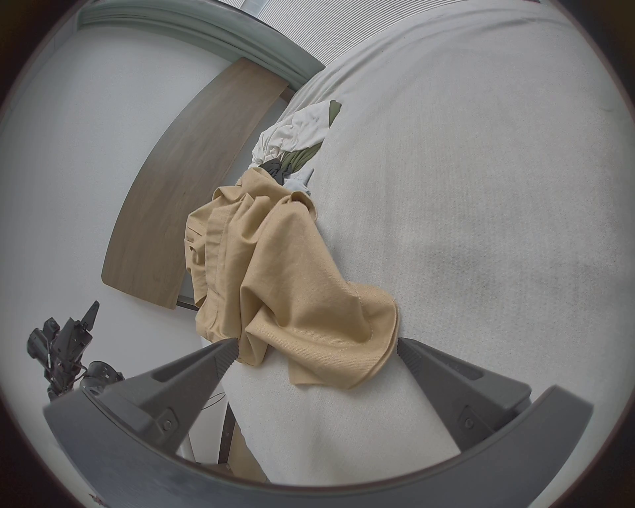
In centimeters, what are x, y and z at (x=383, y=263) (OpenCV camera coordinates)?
(4.9, 0.7, 12.1)

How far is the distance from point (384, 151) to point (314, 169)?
12.6 centimetres

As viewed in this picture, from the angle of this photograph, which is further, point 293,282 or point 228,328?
point 228,328

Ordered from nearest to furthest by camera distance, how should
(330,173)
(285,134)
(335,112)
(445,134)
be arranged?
(445,134), (330,173), (335,112), (285,134)

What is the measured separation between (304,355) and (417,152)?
0.179 m

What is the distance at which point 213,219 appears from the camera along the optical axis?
15.6cm

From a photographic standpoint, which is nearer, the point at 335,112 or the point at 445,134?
the point at 445,134

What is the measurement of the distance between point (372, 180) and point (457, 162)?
0.079 m

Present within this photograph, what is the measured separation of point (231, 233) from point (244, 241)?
19 millimetres

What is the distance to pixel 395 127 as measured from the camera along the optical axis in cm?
15.0

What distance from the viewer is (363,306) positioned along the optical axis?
0.105 m

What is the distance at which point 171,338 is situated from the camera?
0.627 m

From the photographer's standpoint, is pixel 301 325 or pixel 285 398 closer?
pixel 301 325

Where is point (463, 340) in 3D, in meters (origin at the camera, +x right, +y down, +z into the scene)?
(0.076, 0.045, 0.066)

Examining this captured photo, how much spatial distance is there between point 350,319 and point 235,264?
9.8 centimetres

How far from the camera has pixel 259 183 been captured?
22.9 cm

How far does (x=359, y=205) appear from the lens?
0.518ft

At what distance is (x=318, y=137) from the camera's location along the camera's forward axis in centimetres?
28.0

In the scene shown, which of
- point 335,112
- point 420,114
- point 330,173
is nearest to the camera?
point 420,114

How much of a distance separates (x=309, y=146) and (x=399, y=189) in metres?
0.233

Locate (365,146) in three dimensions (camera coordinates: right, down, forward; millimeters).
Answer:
(59, -129, 179)

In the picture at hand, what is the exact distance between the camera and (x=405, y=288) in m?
0.102

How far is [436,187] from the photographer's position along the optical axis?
10.4cm
